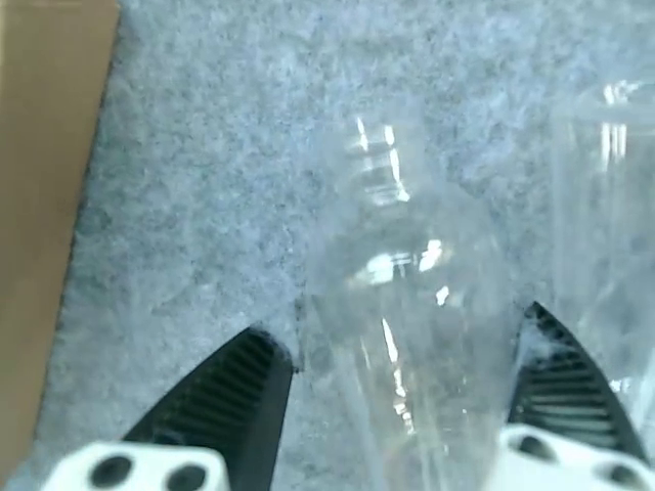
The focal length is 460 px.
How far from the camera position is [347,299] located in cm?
12.8

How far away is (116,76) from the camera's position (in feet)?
0.349

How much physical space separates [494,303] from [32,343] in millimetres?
125

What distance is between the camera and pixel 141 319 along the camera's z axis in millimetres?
136

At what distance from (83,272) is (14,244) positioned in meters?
0.039

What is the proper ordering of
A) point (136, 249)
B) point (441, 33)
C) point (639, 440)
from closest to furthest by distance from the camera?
1. point (639, 440)
2. point (441, 33)
3. point (136, 249)

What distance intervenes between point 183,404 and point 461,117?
0.279ft

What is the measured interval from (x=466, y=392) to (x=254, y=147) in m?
0.096

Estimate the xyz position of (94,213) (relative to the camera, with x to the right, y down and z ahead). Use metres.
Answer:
(-0.061, -0.008, 0.122)

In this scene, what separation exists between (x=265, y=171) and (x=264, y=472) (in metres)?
0.067

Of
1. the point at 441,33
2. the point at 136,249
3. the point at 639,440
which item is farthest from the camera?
the point at 136,249

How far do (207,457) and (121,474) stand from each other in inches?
0.51

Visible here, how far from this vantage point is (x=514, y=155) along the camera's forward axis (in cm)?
11.0

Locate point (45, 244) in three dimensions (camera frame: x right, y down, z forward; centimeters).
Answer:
(-6.5, 0.0, 10.7)

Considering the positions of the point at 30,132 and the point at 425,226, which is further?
the point at 425,226

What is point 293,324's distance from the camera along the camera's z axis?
0.133 meters

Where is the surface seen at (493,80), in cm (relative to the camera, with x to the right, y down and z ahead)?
(3.7, -3.6, 10.2)

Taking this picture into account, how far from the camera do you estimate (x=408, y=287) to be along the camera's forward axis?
12.5 centimetres

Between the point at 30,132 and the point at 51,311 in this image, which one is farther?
the point at 51,311

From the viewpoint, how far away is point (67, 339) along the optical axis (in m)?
0.141

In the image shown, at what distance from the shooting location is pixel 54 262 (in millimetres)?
116

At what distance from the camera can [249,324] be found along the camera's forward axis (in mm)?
135

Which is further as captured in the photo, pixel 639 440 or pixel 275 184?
pixel 275 184
